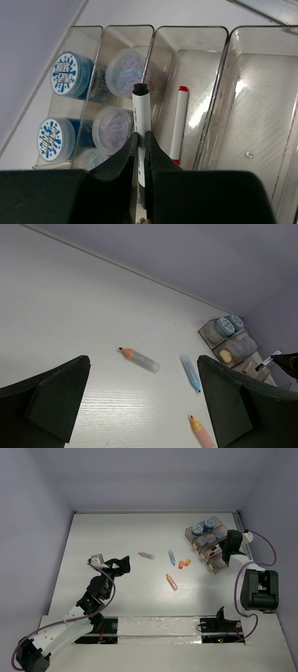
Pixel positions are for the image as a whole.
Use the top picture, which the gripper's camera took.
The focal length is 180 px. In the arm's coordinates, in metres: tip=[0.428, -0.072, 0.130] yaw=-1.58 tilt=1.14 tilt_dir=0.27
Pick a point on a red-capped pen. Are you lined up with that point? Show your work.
Red-capped pen: pixel (178, 123)
Going straight down, the gripper lands at: (143, 137)
Offset right in the picture ≈ -0.008 m (measured parallel to the ground, though from here the point appears right of the landing spot)
Offset up in the picture ≈ 0.022 m
Picture right, in the arm's axes = (cos(yaw), sin(yaw)) = (cos(-1.58), sin(-1.58)) = (-0.009, -1.000)
Picture up, in the arm's axes = (-sin(yaw), cos(yaw)) = (1.000, -0.009)
Move = offset right × picture right + offset up × picture up = -0.008 × (-0.009, -1.000) + 0.022 × (1.000, -0.009) = (0.022, 0.008) m
Goal = tip + move = (0.428, -0.072) + (0.022, 0.008) = (0.450, -0.064) m
Distance to move = √(0.022² + 0.008²) = 0.023 m
Lined up (within 0.02 m)? 0.023 ≥ 0.02, so no
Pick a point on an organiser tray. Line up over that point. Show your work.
Organiser tray: pixel (190, 29)
Going straight down, the gripper lands at: (143, 137)
Offset right in the picture ≈ 0.033 m
Offset up in the picture ≈ 0.107 m
Picture right, in the arm's axes = (cos(yaw), sin(yaw)) = (cos(-1.58), sin(-1.58)) = (-0.009, -1.000)
Picture up, in the arm's axes = (-sin(yaw), cos(yaw)) = (1.000, -0.009)
Move = offset right × picture right + offset up × picture up = 0.033 × (-0.009, -1.000) + 0.107 × (1.000, -0.009) = (0.107, -0.034) m
Goal = tip + move = (0.428, -0.072) + (0.107, -0.034) = (0.535, -0.106) m
Distance to move = √(0.107² + (-0.034)²) = 0.112 m
Lined up to begin with (within 0.02 m)? 0.112 ≥ 0.02, so no
